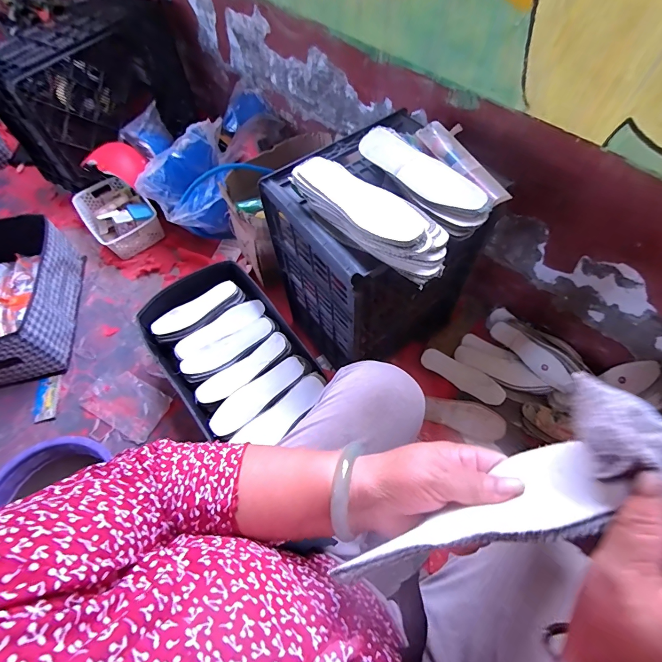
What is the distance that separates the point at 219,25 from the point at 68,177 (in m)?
0.73

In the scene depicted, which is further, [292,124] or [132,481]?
[292,124]

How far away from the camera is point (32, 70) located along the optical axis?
3.418ft

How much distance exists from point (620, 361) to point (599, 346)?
0.05m

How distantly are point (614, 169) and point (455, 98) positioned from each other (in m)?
0.32

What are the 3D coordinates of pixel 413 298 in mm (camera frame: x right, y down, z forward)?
(166, -66, 736)

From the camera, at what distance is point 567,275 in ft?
2.50

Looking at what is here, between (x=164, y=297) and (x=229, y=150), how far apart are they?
1.691ft

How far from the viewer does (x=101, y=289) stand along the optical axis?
118.1 cm

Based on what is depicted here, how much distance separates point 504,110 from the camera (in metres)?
0.66

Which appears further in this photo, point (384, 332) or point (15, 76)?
point (15, 76)

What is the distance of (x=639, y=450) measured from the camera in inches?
7.52

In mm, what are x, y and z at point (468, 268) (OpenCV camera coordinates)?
(293, -134, 775)

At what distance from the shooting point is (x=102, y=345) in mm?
1039

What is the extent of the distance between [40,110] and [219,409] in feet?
3.65

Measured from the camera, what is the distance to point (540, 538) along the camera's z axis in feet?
0.68

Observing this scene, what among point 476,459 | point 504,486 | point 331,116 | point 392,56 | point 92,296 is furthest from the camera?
point 92,296

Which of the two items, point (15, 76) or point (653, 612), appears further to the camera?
point (15, 76)

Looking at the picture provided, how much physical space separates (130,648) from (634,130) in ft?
2.63

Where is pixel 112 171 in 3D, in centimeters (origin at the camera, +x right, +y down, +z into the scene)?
(-68.6, -50.2, 114.1)

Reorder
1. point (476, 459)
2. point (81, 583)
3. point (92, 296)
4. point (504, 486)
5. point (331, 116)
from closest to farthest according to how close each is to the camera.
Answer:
point (81, 583) < point (504, 486) < point (476, 459) < point (331, 116) < point (92, 296)

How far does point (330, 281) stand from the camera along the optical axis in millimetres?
627

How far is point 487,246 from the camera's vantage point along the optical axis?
0.89m
